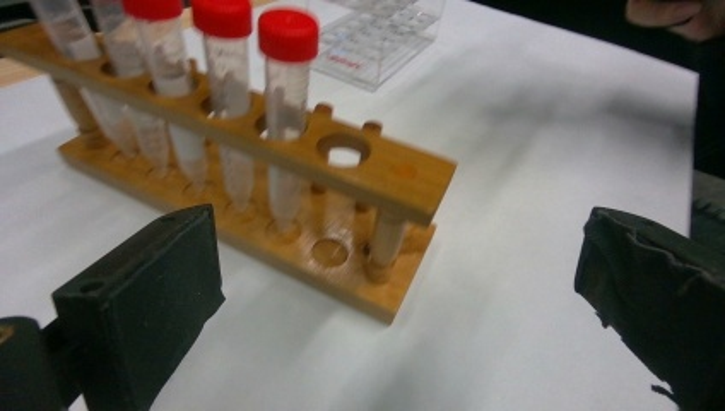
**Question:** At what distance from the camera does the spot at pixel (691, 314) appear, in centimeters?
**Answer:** 6.2cm

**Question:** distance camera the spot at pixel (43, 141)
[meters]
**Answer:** 0.264m

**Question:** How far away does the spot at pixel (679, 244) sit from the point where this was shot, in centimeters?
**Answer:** 6.7cm

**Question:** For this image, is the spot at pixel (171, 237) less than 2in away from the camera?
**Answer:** Nope

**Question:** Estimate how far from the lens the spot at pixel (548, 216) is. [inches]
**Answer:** 10.3in

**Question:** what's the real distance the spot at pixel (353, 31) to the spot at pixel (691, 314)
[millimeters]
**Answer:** 365mm

